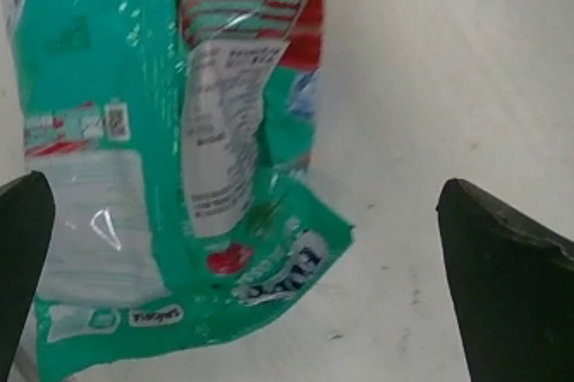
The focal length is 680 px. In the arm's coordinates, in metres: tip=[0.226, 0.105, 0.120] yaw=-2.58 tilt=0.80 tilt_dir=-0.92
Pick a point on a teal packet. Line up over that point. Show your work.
Teal packet: pixel (165, 14)
Spot straight below the gripper: (279, 141)
Error right in the picture ≈ -0.034 m
Error up in the picture ≈ 0.043 m
Picture right, in the arm's axes = (cos(yaw), sin(yaw)) = (cos(-2.58), sin(-2.58)) = (-0.846, -0.533)
Picture up, in the arm's axes = (-sin(yaw), cos(yaw)) = (0.533, -0.846)
Move = error right * picture right + error up * picture up = -0.034 * (-0.846, -0.533) + 0.043 * (0.533, -0.846) = (0.052, -0.018) m
New position = tip + move = (0.226, 0.105) + (0.052, -0.018) = (0.278, 0.087) m
Distance to move = sqrt(0.052^2 + (-0.018)^2) = 0.055 m
Lined up to begin with (within 0.02 m)? 0.055 >= 0.02, so no
